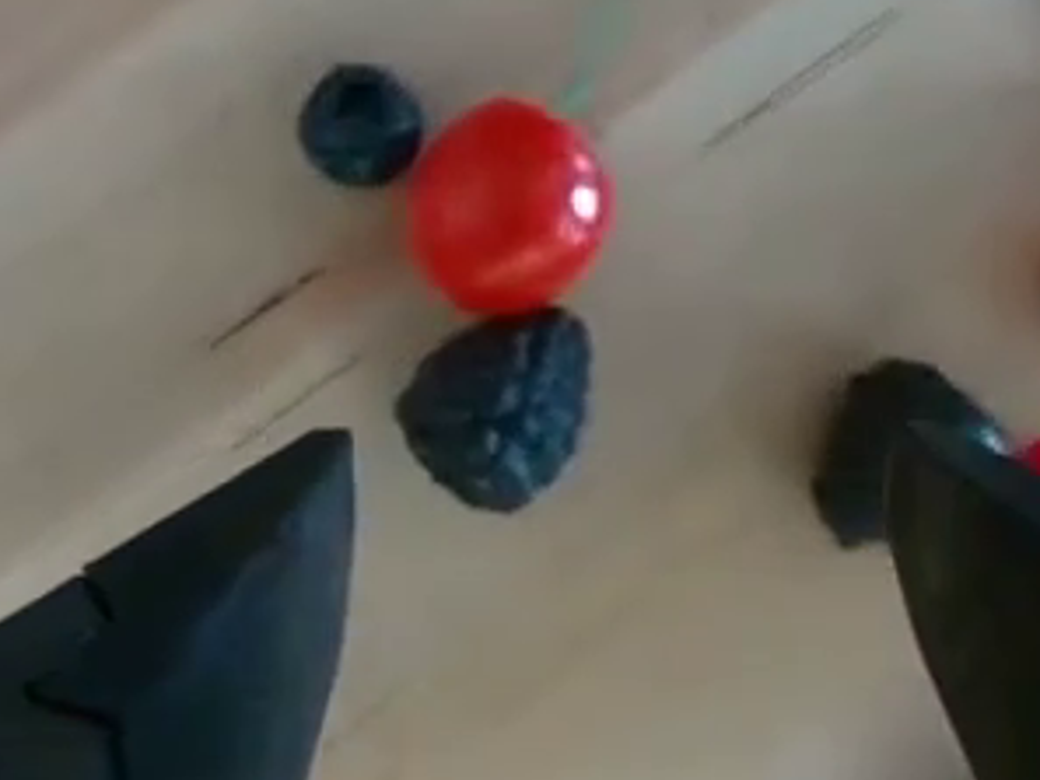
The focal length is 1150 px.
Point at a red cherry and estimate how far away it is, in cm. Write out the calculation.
Position in the image: (502, 201)
Edges: (431, 284), (582, 133)
Size in pixels = √((582 - 431)² + (284 - 133)²) = 214 px
Real size ≈ 2.6 cm
Distance from the camera = focal length × real size / size in pixels = 1150 × 2.6 / 214 = 14.0 cm
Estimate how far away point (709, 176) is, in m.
0.158
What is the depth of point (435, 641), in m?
0.156
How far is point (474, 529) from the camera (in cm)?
15.6
